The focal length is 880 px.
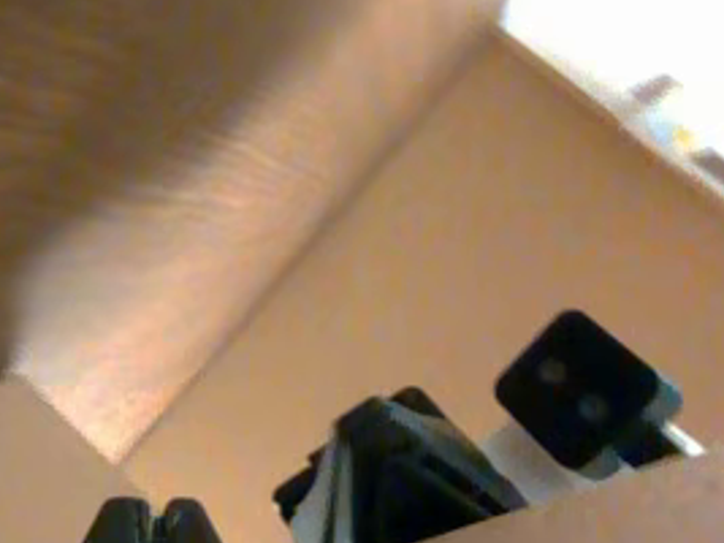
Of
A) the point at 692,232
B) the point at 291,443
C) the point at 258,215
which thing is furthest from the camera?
the point at 291,443

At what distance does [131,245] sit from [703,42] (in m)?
0.485

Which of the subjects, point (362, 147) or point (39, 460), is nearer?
point (39, 460)

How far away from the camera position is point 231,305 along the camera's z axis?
66.7 centimetres

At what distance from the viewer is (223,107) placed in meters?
0.257

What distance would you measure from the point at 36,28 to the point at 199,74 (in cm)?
8.6

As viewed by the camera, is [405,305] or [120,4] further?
[405,305]

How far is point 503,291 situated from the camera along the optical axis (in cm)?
93.7

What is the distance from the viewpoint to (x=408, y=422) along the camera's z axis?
0.251 m

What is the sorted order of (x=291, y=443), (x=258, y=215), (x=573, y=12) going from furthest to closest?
(x=291, y=443) → (x=573, y=12) → (x=258, y=215)

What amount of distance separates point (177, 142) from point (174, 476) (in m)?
0.810

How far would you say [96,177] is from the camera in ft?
0.679

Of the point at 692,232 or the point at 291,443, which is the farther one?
the point at 291,443

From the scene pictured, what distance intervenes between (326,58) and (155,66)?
0.152m

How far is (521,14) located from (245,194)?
0.569 metres

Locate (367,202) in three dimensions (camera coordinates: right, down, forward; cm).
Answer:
(0.2, -7.3, 95.0)

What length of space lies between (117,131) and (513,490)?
0.543ft

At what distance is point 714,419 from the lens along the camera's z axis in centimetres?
88.1

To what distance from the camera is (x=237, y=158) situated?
0.321 meters

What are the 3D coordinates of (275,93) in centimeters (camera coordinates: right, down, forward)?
(-3.0, -6.1, 30.0)

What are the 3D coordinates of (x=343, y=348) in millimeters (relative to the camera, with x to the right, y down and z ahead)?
(-24, 81, 961)

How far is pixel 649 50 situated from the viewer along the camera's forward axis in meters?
0.720

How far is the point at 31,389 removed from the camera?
264 mm
